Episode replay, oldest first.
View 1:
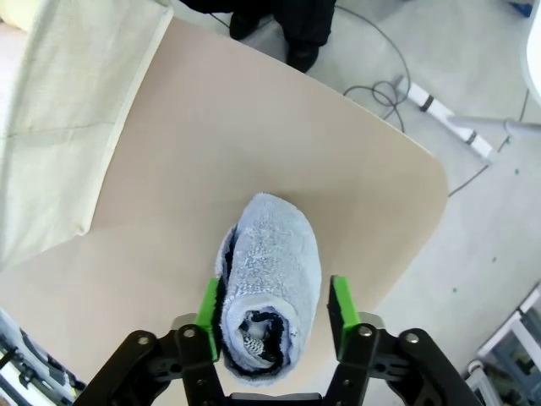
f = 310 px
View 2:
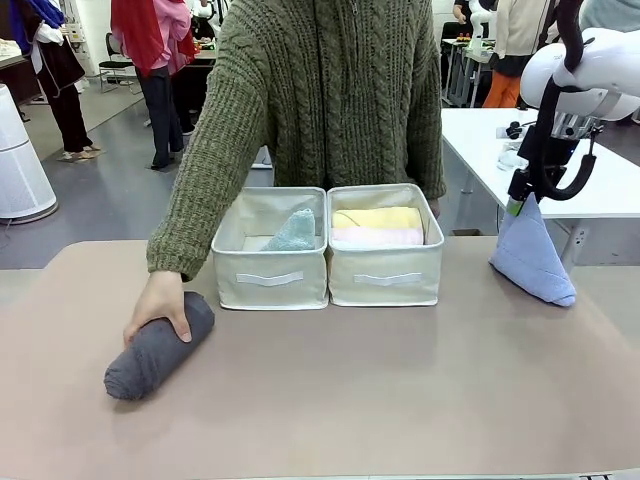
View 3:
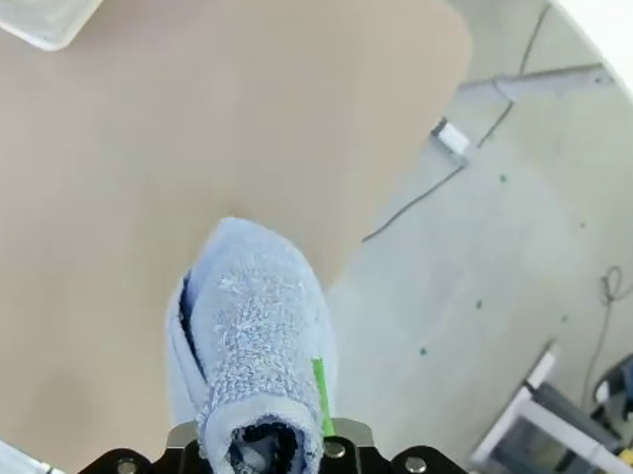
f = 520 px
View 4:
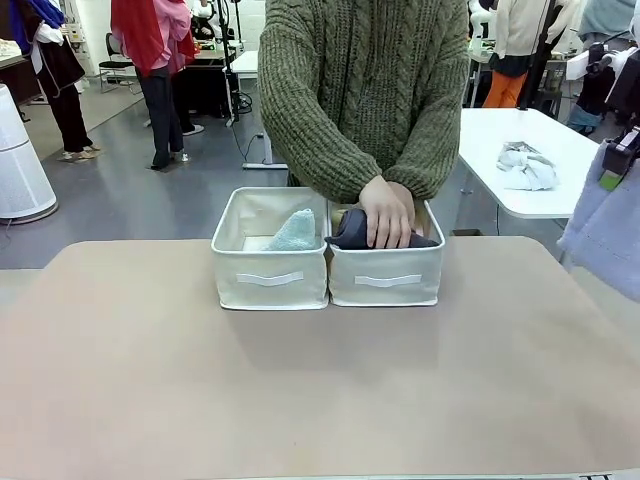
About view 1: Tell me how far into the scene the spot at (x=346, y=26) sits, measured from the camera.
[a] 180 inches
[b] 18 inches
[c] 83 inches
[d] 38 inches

d

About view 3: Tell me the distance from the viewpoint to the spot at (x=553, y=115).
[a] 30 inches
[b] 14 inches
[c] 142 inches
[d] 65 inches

d

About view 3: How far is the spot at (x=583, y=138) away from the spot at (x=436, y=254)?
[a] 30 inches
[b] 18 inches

a

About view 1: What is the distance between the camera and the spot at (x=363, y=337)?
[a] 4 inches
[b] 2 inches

a

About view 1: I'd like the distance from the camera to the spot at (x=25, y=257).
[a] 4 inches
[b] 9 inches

b

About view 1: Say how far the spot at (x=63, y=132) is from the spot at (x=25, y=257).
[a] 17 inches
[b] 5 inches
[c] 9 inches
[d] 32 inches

b

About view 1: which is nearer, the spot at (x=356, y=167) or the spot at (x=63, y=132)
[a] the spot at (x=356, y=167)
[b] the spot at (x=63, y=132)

b

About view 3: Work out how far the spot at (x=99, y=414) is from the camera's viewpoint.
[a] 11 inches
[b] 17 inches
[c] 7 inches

b

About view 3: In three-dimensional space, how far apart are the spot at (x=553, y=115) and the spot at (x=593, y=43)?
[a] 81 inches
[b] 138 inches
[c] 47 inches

c

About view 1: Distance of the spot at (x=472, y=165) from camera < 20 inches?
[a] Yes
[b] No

b

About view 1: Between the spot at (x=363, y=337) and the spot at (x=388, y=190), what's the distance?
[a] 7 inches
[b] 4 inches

a

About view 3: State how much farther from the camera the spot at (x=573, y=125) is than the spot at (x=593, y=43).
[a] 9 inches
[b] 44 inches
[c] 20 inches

b

